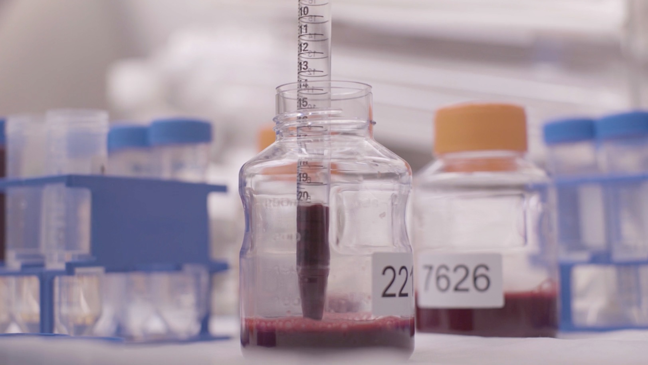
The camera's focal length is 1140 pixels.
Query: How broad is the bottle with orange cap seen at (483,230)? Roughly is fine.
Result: about 7 cm
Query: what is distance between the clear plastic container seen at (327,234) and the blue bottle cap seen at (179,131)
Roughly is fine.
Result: about 19 cm
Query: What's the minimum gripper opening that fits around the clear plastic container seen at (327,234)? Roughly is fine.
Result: about 7 cm
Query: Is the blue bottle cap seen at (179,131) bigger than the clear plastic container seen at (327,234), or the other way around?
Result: the clear plastic container
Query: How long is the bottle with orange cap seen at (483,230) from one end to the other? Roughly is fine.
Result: about 12 cm
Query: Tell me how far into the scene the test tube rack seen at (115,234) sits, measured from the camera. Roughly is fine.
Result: about 56 cm
